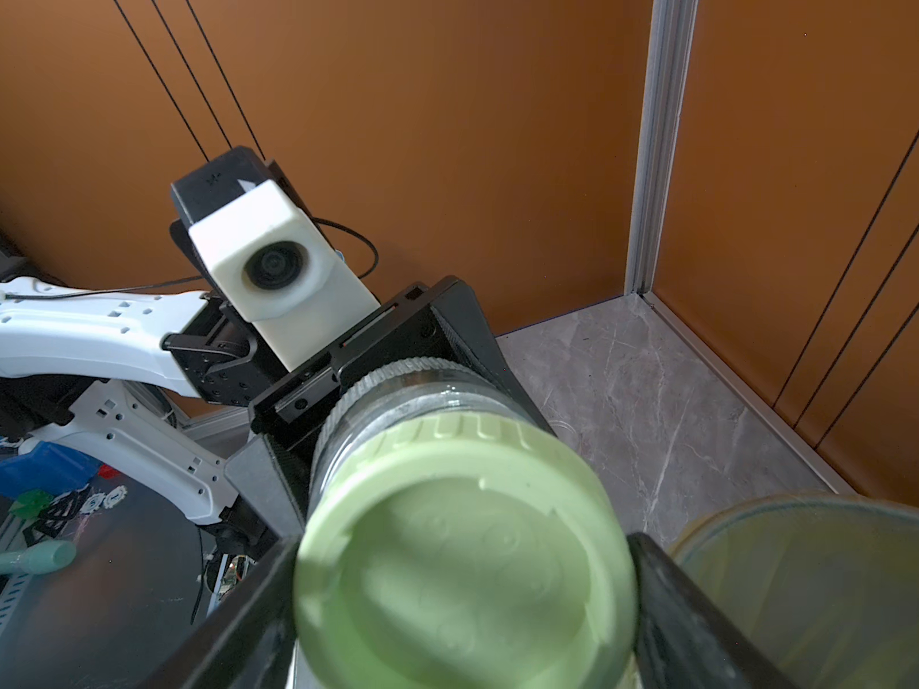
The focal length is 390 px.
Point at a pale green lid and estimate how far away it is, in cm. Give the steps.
Pixel: (466, 580)
Edges: (299, 550), (628, 550)
Size in pixels = 628 - 299 = 329 px
Actual size: about 6.9 cm
Depth = focal length * actual size / size in pixels = 390 * 6.9 / 329 = 8.2 cm
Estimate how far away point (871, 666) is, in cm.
26.2
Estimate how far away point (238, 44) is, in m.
0.484
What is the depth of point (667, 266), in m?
0.773
